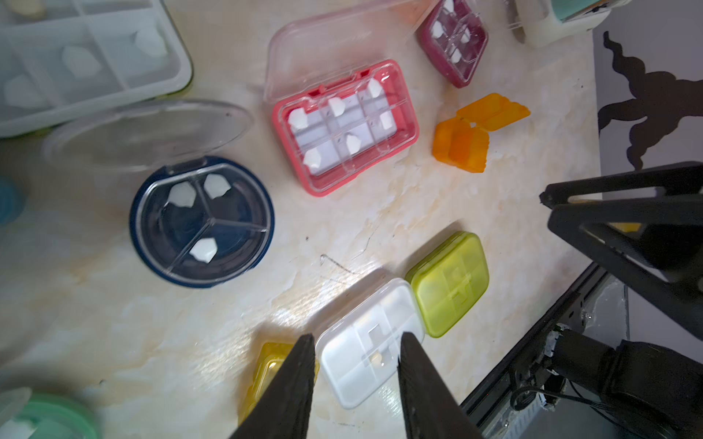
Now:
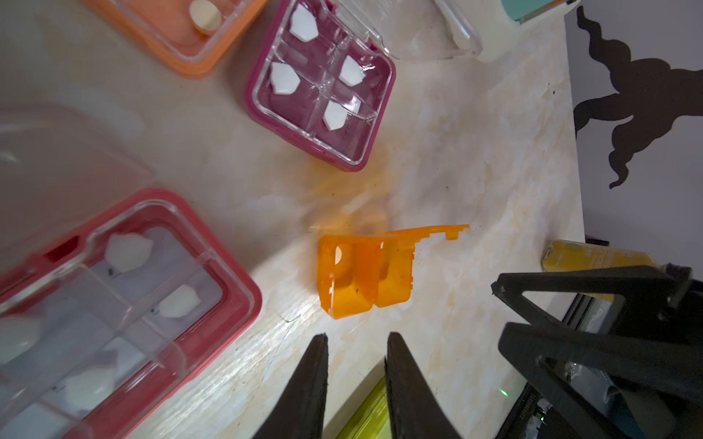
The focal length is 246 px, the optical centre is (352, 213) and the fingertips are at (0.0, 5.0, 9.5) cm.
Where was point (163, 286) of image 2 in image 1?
[382, 110]
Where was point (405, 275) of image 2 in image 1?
[482, 157]
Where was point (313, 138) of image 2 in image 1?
[446, 60]
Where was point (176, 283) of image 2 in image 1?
[387, 108]
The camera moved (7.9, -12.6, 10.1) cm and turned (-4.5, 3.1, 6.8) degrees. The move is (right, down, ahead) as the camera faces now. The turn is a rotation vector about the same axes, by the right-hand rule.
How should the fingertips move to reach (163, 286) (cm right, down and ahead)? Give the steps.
Match in image 1: (382, 110)
Lens distortion: small, but non-square pixels can throw off triangulation
Depth by eye: about 10.3 cm
Right of the camera: about -7.9 cm
Down from the camera: about 2.9 cm
Offset = (right, down, depth) - fingertips = (-7.9, 2.9, 10.3) - (0.0, 5.0, 9.5) = (-7.9, -2.1, 0.8) cm
Between the fingers? no
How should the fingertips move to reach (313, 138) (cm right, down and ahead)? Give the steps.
Match in image 1: (446, 60)
Lens distortion: small, but non-square pixels can throw off triangulation
Depth by eye: about 12.3 cm
Right of the camera: about -2.0 cm
Down from the camera: about -3.5 cm
Offset = (right, down, depth) - fingertips = (-2.0, -3.5, 12.3) - (0.0, 5.0, 9.5) = (-2.0, -8.5, 2.8) cm
Between the fingers? no
